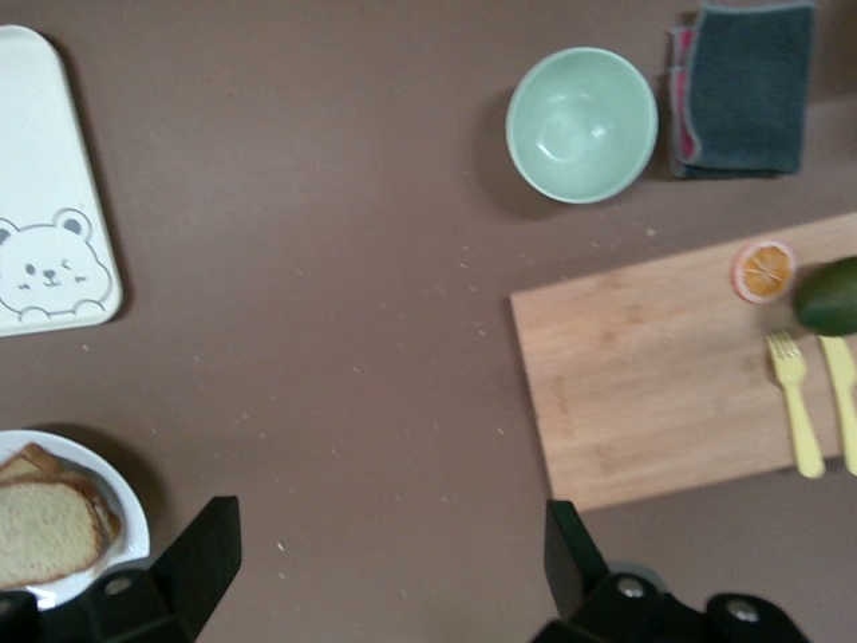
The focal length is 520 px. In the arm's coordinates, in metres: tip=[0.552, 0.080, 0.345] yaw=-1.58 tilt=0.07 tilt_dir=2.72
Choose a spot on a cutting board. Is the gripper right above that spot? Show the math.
Cutting board: pixel (662, 366)
Going straight down, the gripper lands at: (427, 320)
Error right in the picture: about 0.227 m
Error up in the picture: about -0.046 m
Picture right, in the arm's axes = (cos(yaw), sin(yaw)) = (cos(-1.58), sin(-1.58)) = (-0.009, -1.000)
Picture up, in the arm's axes = (-sin(yaw), cos(yaw)) = (1.000, -0.009)
Move = error right * picture right + error up * picture up = 0.227 * (-0.009, -1.000) + (-0.046) * (1.000, -0.009) = (-0.048, -0.227) m
New position = tip + move = (0.552, 0.080) + (-0.048, -0.227) = (0.504, -0.147) m
Distance to move = sqrt((-0.048)^2 + (-0.227)^2) = 0.232 m
Lined up (within 0.02 m)? 0.232 >= 0.02, so no
